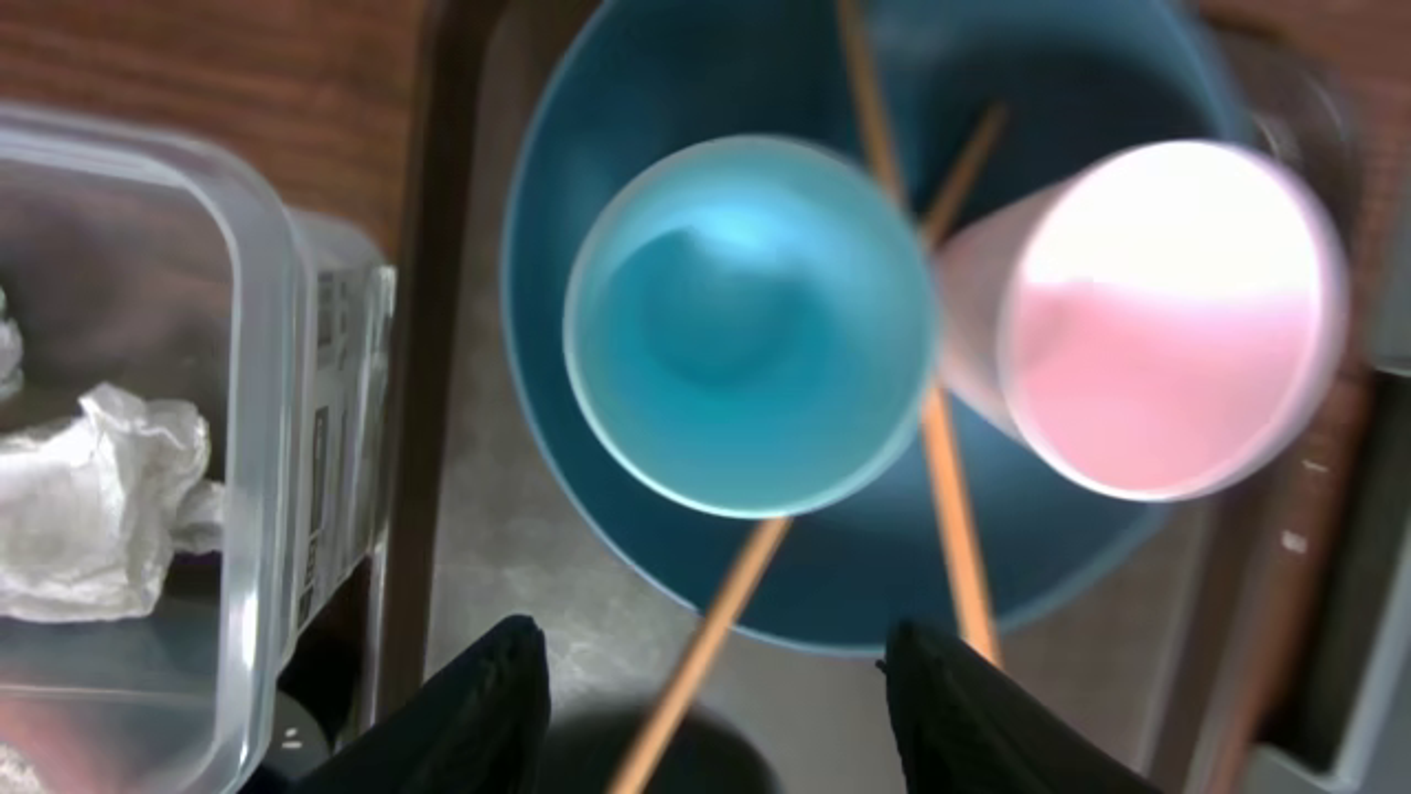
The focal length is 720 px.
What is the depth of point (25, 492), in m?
0.183
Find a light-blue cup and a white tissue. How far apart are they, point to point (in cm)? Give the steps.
Light-blue cup: pixel (752, 320), depth ≈ 22.4 cm
White tissue: pixel (100, 475), depth ≈ 18.4 cm
Gap across the image ≈ 17.7 cm
Depth gap = 22.4 - 18.4 = 4.0 cm
Straight-line distance = √(gap across the image² + depth gap²) = √(17.7² + 4.0²) = 18.1 cm
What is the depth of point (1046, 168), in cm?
22.2
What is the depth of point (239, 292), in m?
0.125
